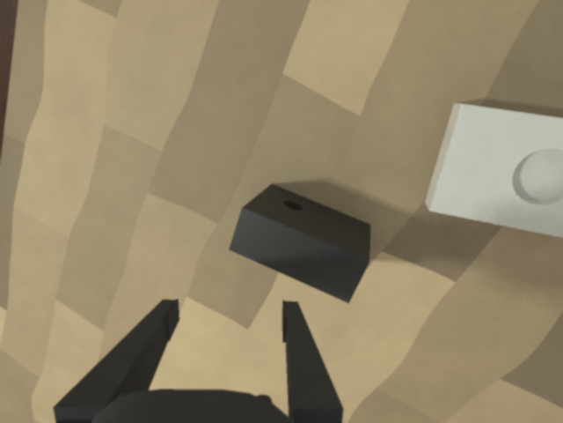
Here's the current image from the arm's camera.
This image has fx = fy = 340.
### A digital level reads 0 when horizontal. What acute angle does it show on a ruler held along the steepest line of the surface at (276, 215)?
90 deg.

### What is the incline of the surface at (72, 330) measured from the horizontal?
0 deg.

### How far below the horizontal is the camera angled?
67 deg.

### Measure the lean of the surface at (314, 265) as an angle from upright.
90 deg.

